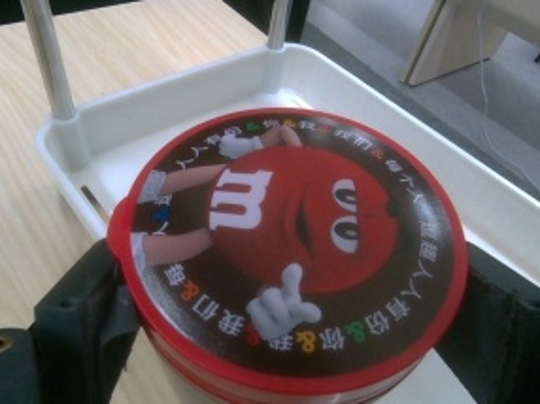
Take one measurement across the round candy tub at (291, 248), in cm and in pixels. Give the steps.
True size ~ 6.6 cm
Edges: (221, 118), (368, 403)
Size in the image = sqrt((368 - 221)**2 + (403 - 118)**2) = 321 px
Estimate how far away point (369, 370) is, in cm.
6.4
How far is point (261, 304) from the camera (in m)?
0.070
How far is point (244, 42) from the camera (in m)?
0.443
